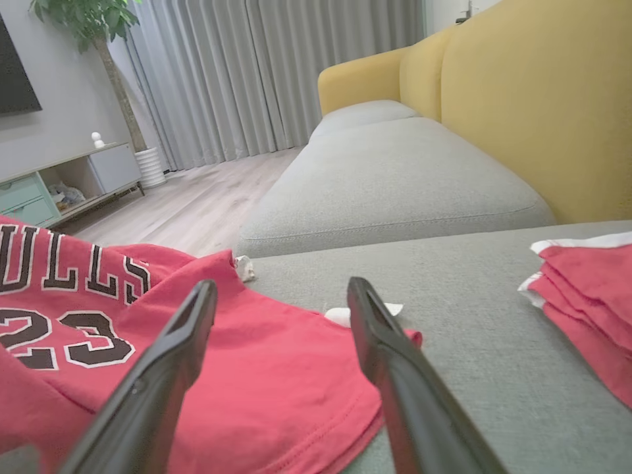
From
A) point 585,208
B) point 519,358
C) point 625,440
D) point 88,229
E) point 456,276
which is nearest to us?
point 625,440

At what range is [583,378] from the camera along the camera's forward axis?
0.19 metres

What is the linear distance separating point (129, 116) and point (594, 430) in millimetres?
3554

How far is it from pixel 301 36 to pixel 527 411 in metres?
3.61

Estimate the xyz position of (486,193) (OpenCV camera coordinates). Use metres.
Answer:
(0.275, -0.070, 0.568)

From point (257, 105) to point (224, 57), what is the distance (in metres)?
0.54

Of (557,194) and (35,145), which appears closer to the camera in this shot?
(557,194)

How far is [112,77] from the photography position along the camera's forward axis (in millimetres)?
2789

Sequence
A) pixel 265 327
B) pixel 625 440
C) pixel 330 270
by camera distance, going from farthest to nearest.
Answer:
pixel 330 270 > pixel 265 327 > pixel 625 440

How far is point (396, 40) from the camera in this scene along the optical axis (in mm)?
3149

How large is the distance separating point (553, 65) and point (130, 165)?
9.441 ft

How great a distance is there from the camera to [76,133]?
8.421 feet

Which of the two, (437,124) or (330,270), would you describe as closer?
(330,270)

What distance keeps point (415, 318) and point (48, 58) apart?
11.095 feet

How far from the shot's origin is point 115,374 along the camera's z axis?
18.2 cm

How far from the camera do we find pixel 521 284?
25.5 centimetres

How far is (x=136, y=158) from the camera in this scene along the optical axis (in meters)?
2.92

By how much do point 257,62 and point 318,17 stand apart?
694 mm

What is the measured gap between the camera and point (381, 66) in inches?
97.15

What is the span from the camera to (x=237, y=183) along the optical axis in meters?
2.56

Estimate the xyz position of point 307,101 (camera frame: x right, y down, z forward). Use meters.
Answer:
(-0.099, -1.368, 3.403)

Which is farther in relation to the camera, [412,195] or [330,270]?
[412,195]

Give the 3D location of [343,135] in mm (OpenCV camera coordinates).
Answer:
(104, -391, 1311)
